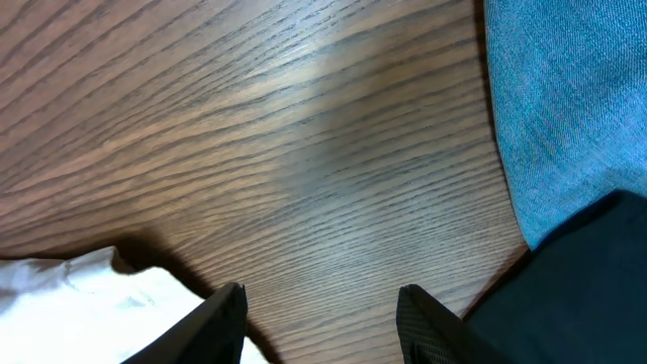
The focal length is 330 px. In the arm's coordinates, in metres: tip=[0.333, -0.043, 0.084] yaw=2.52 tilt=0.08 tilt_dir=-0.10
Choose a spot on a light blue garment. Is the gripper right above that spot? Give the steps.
Light blue garment: at (565, 101)
Spot straight below the gripper: (333, 168)
Gap right in the picture ≈ 0.098 m
Gap up in the picture ≈ 0.042 m
Picture right, in the arm's axes = (cos(yaw), sin(yaw)) = (cos(2.52), sin(2.52)) = (-0.813, 0.582)
Picture up, in the arm's axes = (-sin(yaw), cos(yaw)) = (-0.582, -0.813)
Move = gap right · picture right + gap up · picture up = 0.098 · (-0.813, 0.582) + 0.042 · (-0.582, -0.813) = (-0.104, 0.023) m
New position = tip + move = (0.333, -0.043) + (-0.104, 0.023) = (0.229, -0.020) m
Length of the move = √((-0.104)² + 0.023²) = 0.107 m
Lined up (within 0.02 m)? 0.107 ≥ 0.02, so no
